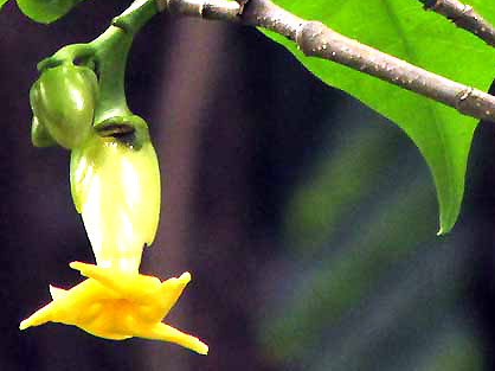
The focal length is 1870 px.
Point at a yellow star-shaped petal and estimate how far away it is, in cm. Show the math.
Location: (117, 305)
Endpoints: (23, 321), (205, 345)
Size in pixels = sqrt((205 - 23)^2 + (345 - 321)^2) = 184 px
Actual size: about 3.2 cm
Depth = focal length * actual size / size in pixels = 1870 * 3.2 / 184 = 32.5 cm
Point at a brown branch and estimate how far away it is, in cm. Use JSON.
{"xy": [404, 69], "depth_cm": 32.0}
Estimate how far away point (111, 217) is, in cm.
33.0
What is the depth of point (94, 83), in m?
0.335
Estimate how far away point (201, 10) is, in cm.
34.6
